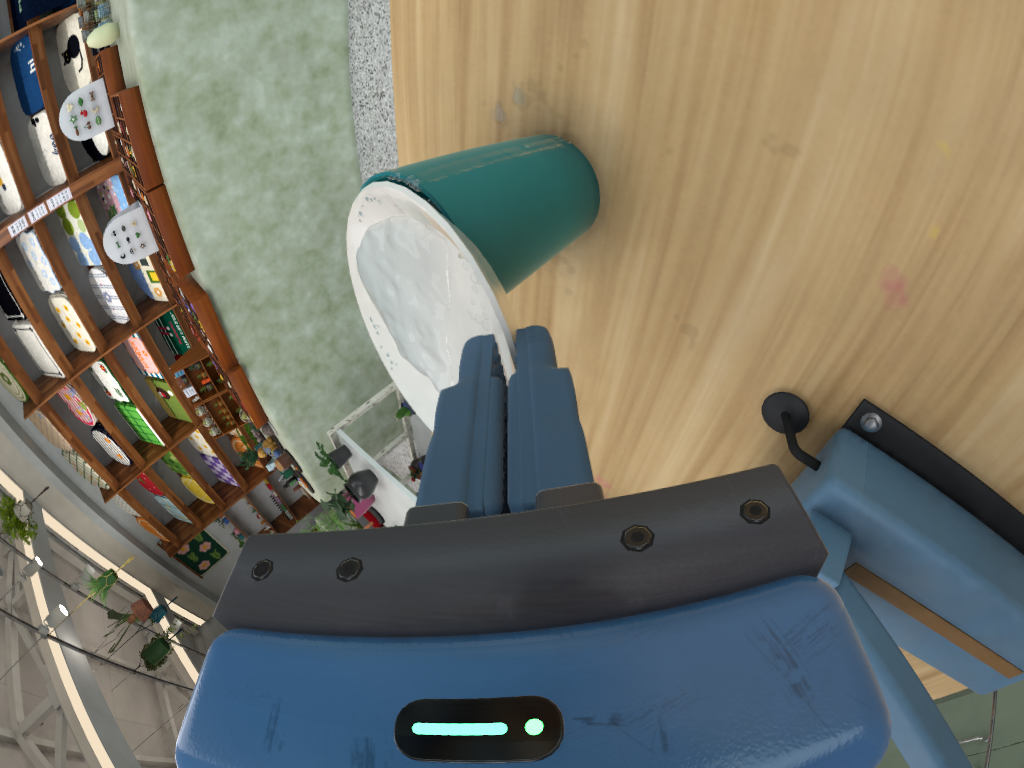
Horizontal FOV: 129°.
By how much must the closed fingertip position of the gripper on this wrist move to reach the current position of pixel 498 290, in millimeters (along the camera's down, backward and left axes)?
(-24, 11, 5)

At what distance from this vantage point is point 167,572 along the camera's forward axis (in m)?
4.144

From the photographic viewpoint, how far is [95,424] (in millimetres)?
2897

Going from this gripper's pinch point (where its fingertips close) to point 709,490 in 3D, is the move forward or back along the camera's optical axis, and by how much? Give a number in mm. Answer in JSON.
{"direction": "back", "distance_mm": 91}

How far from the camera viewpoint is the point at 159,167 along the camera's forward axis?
1100 millimetres

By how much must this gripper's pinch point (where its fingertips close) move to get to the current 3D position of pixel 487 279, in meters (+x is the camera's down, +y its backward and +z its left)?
(-0.026, 0.019, 0.008)

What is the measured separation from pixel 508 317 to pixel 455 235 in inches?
1.20

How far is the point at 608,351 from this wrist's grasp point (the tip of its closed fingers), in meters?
0.216

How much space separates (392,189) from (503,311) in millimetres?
63

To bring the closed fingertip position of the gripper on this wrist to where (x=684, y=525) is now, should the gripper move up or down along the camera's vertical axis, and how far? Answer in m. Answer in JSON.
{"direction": "down", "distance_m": 0.026}

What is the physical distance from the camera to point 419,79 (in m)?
0.307

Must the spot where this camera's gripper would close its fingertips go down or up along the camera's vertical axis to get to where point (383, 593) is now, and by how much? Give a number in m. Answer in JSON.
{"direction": "down", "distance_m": 0.036}

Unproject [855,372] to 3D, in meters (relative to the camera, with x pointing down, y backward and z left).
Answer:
(-0.007, -0.222, -0.209)

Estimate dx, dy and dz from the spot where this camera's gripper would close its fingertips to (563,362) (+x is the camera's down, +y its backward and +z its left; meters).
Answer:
(-0.013, -0.244, -0.045)

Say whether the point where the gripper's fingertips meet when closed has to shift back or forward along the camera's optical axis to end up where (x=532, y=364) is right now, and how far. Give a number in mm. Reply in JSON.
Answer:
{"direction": "back", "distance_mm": 30}

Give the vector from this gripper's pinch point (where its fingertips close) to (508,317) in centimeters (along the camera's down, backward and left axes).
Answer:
(-1.5, 1.1, 0.2)

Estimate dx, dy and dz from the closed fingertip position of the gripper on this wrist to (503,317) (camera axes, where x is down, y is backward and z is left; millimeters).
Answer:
(-14, 19, 3)

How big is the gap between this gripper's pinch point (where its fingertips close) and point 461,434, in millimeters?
55

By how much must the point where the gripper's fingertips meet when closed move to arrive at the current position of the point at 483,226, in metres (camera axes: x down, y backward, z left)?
(-0.067, -0.049, 0.014)
